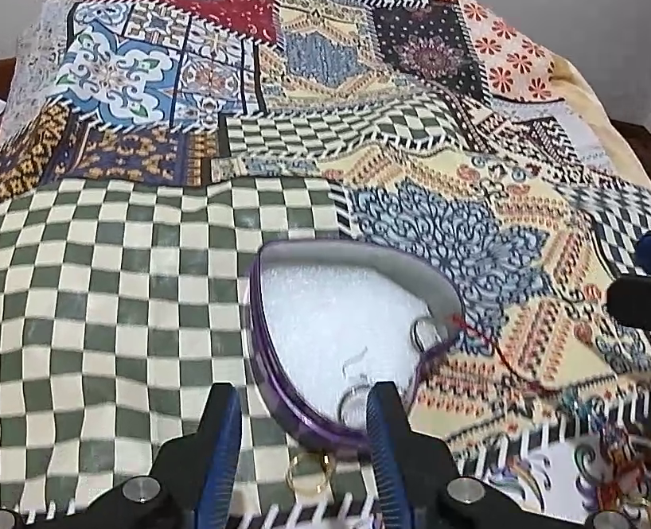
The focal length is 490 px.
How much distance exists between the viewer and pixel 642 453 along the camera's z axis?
0.181m

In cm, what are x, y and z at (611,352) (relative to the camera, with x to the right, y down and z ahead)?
(15.3, 4.6, 22.6)

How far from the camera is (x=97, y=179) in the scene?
266 millimetres

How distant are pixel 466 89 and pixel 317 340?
0.497 meters

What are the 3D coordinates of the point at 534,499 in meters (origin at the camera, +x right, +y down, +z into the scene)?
(0.082, 0.091, 0.163)

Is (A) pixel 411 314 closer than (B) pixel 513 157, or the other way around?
(A) pixel 411 314

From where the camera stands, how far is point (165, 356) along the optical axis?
0.691ft

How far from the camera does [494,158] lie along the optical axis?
36.5 centimetres

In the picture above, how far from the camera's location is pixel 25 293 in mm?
198

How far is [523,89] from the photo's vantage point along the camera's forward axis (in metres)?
0.620

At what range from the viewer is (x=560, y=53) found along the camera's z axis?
157.8 centimetres

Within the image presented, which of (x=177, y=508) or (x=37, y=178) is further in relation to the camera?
(x=37, y=178)

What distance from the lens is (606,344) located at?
23.0 cm

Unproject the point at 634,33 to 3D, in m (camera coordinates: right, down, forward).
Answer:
(1.253, -0.936, 1.524)

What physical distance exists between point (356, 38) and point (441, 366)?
0.529 m

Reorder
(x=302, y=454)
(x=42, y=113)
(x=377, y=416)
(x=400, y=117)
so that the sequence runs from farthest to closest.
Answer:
(x=400, y=117) → (x=42, y=113) → (x=302, y=454) → (x=377, y=416)

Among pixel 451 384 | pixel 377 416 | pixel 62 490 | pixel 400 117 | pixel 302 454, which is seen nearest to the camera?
pixel 377 416

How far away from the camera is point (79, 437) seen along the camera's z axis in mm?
168

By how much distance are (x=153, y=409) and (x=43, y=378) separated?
50mm

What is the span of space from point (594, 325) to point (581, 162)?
1.279 feet

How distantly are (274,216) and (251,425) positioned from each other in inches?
4.62

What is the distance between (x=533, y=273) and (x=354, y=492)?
15.7 cm

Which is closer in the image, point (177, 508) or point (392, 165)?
point (177, 508)
